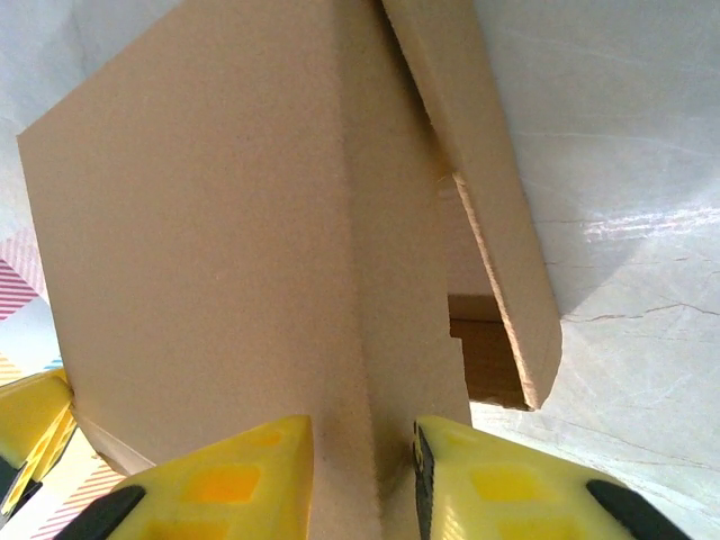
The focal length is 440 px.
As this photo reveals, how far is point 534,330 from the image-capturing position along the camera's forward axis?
0.449 feet

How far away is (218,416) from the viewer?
0.138m

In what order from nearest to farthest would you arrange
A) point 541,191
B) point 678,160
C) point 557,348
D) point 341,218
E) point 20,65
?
point 341,218 → point 678,160 → point 541,191 → point 557,348 → point 20,65

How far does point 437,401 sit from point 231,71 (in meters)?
0.094

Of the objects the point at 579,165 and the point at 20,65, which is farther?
the point at 20,65

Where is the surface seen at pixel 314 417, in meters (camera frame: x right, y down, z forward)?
(-0.010, 0.035, 0.105)

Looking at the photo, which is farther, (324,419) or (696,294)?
(696,294)

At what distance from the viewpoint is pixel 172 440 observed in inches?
6.57

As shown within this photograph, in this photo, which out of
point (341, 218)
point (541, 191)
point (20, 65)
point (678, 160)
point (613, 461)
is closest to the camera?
point (341, 218)

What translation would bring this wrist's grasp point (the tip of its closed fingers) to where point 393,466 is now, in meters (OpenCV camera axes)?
(0.007, 0.007, 0.003)

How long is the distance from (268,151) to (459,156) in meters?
0.044

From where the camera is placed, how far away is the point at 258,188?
104 millimetres

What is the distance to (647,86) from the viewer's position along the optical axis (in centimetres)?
10.5

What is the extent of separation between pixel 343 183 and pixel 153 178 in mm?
80

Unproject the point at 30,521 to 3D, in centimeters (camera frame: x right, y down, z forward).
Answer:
(-46.0, 35.5, 62.3)

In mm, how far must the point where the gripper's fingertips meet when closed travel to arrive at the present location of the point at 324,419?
13

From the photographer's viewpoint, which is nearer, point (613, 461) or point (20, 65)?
point (613, 461)

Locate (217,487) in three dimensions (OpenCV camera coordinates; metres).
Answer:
(-0.022, 0.034, 0.069)

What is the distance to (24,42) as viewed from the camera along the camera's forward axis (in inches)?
9.01

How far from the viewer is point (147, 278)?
153mm

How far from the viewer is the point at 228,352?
12.6 cm

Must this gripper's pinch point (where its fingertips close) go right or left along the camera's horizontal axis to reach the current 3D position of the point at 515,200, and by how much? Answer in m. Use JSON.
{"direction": "right", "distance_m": 0.046}

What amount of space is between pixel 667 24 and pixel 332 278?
0.092m

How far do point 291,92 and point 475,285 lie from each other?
11.1 cm

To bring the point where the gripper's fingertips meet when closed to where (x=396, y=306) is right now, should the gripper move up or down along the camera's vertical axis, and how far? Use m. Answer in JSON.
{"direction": "up", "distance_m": 0.027}

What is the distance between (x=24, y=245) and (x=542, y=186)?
21.28 inches

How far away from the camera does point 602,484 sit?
6.2 centimetres
